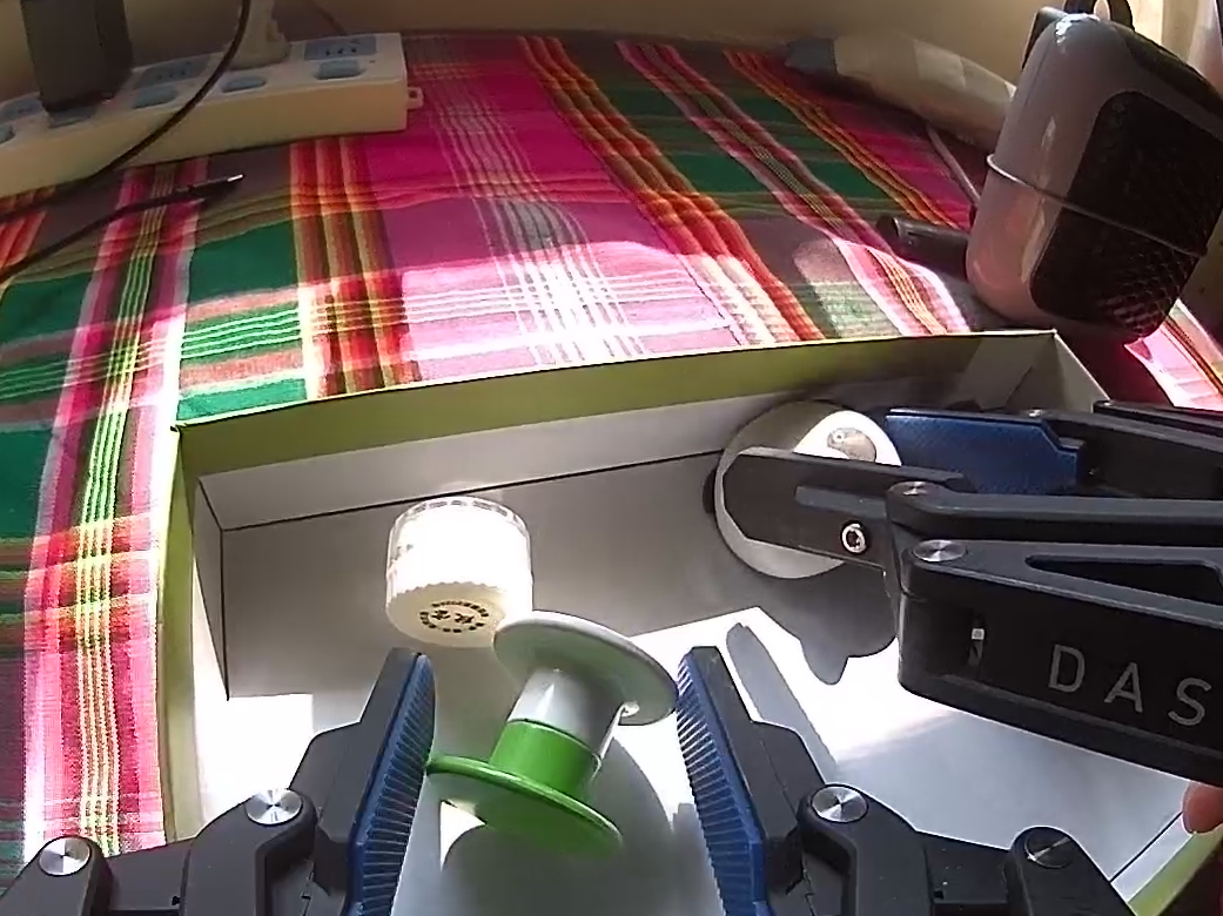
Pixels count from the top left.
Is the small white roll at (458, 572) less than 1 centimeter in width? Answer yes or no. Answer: No
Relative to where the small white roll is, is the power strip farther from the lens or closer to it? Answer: Farther
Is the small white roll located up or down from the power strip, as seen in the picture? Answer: Down
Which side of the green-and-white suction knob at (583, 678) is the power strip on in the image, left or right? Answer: Left
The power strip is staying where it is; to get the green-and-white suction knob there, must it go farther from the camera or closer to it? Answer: Farther
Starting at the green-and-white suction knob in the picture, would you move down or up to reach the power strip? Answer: Up
